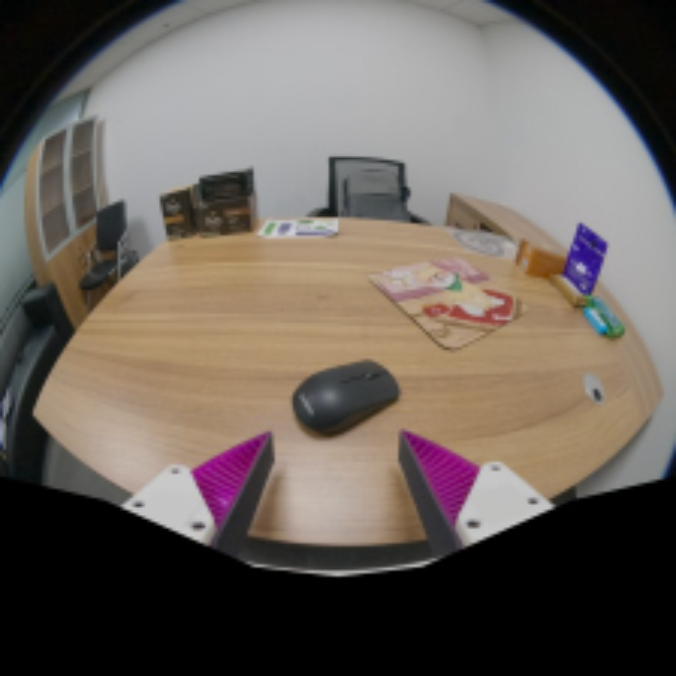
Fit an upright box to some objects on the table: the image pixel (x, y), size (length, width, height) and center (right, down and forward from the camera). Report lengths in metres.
- black computer mouse: [336, 399], [0.100, 0.052, 0.035], [0.009, 0.058, 0.249] m

